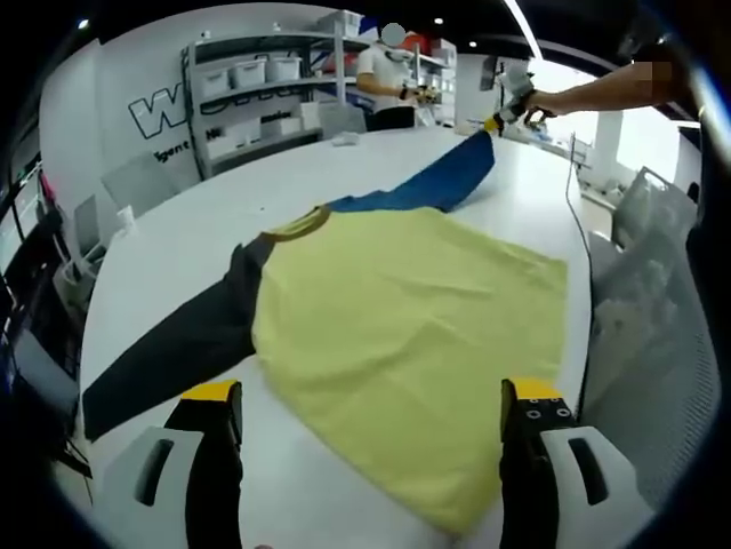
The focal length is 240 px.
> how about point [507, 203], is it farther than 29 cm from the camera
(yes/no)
yes
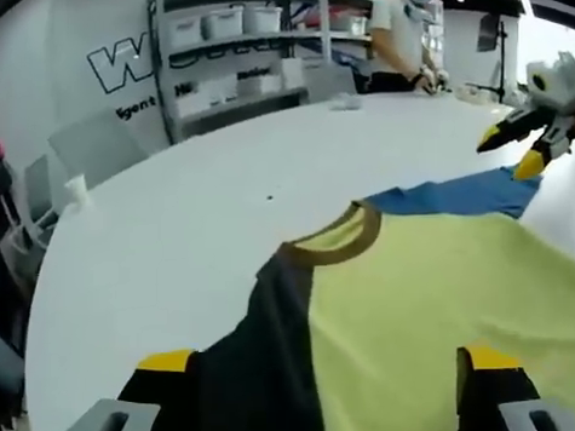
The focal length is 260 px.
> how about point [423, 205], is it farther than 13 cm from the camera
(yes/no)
yes
